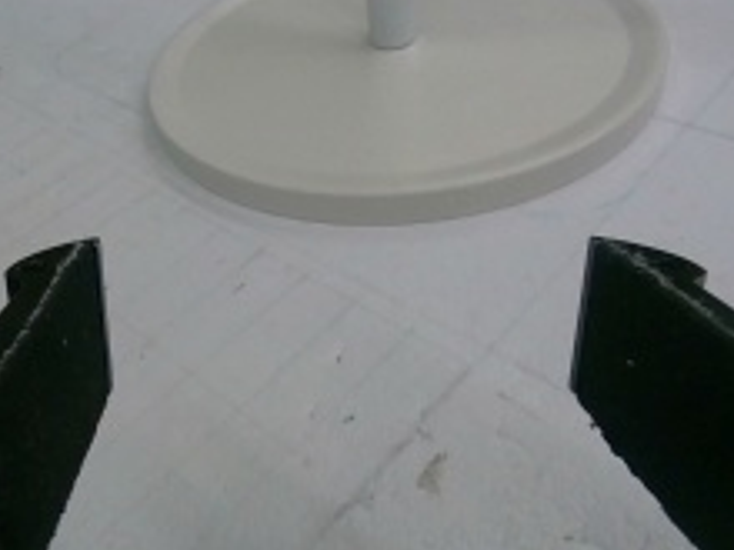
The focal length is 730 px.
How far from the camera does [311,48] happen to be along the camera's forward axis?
0.305 metres

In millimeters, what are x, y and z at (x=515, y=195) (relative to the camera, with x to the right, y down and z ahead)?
(46, -26, 238)

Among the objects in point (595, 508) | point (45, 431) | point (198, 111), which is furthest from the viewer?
point (198, 111)

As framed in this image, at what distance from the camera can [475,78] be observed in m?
0.276

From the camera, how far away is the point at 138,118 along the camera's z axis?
0.967 ft

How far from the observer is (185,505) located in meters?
0.168

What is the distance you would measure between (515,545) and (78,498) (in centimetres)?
10.2

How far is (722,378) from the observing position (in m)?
0.081

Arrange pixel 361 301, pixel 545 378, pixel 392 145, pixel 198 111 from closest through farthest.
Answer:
pixel 545 378
pixel 361 301
pixel 392 145
pixel 198 111

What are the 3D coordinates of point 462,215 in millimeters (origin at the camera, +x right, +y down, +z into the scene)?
(29, -19, 237)

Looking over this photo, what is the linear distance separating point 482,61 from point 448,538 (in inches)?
7.34

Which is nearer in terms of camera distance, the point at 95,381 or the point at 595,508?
the point at 95,381

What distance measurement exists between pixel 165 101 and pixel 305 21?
80 millimetres

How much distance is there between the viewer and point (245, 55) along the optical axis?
30.7 cm

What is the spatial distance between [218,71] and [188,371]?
152 mm

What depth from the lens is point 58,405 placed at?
81 mm

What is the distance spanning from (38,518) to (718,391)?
0.241ft

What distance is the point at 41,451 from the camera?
76 mm

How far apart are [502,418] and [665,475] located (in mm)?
91

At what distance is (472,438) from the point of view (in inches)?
7.02

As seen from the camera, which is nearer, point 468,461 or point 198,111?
point 468,461

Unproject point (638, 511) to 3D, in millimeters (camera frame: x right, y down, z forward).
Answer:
(56, 50, 163)

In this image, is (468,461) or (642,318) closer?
(642,318)
